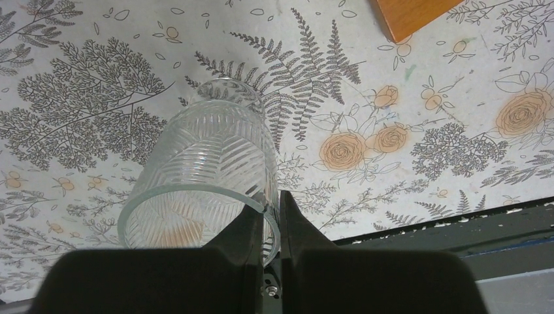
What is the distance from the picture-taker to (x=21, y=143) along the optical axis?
0.763 ft

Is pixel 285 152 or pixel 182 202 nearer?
pixel 182 202

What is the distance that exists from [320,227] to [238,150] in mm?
196

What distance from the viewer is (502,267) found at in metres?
0.338

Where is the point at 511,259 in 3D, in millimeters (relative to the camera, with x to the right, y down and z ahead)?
(276, 118, 329)

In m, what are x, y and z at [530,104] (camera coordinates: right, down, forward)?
(0.200, -0.044, 0.221)

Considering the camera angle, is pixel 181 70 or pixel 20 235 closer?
pixel 181 70

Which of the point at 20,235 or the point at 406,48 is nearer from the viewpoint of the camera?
the point at 406,48

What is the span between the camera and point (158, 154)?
0.414ft

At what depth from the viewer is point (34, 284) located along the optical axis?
13.69 inches

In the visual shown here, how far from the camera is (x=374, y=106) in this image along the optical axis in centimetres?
22.0

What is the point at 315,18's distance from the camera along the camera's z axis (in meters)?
0.183

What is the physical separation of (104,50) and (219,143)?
134 mm

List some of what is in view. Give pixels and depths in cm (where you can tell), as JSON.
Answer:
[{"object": "black rail", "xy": [457, 229], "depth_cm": 30.2}, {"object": "clear ribbed wine glass", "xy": [202, 150]}]

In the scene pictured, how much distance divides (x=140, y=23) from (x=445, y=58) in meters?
0.212

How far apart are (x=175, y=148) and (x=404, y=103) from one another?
0.177 m

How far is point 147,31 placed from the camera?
18.6 centimetres

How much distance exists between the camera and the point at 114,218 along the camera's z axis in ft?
0.935
